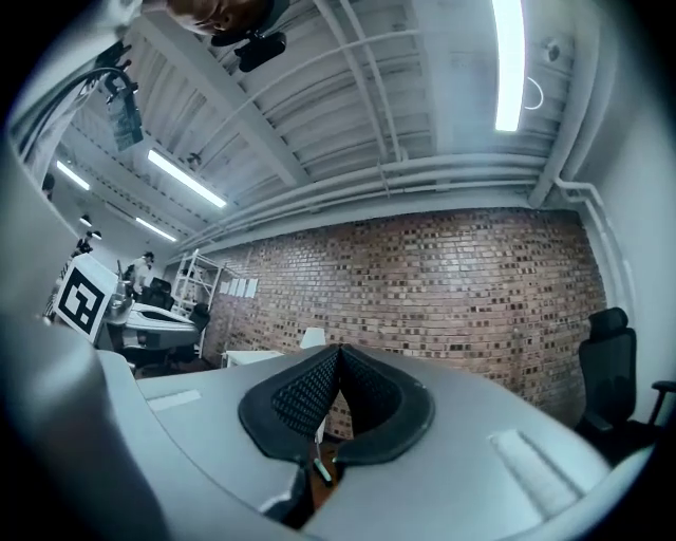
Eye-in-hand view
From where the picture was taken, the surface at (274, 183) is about 2198mm away.
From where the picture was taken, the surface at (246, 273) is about 2483mm away.
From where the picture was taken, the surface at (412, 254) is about 1475mm away.
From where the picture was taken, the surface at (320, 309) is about 1663mm away.
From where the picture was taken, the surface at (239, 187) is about 2293mm away.
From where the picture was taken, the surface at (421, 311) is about 1252mm away.
